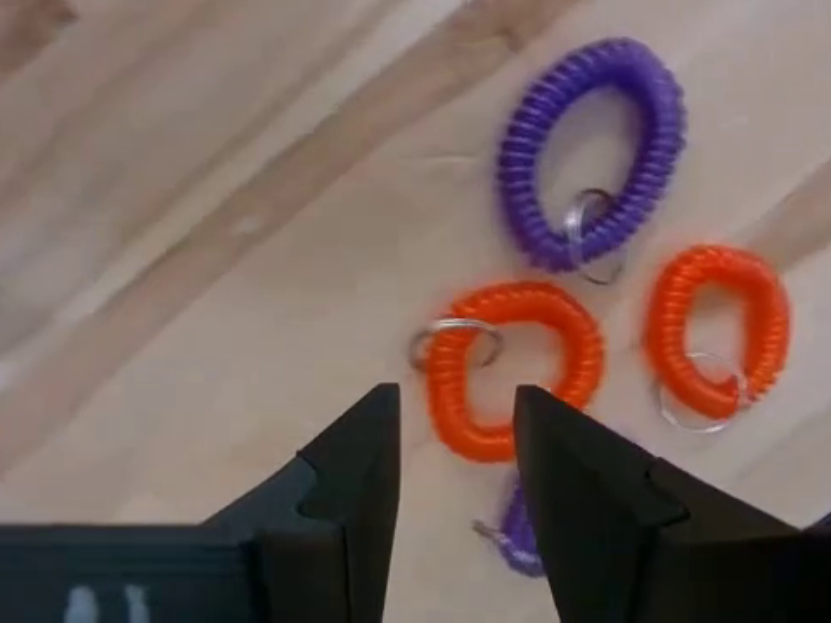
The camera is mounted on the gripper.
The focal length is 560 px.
To grab the orange coil keychain at x=717, y=265, should the gripper move toward the right or left side of the image?
A: right B: left
A
Scrolling through this picture from its upper end, which of the purple spring keychain at x=617, y=63 or the orange coil keychain at x=717, y=265 do you come across first?
A: the orange coil keychain B: the purple spring keychain
B
If the gripper swept sideways toward the orange coil keychain at x=717, y=265, which of its sides, right or left, would the gripper reach first, as seen from the camera?
A: left B: right
A
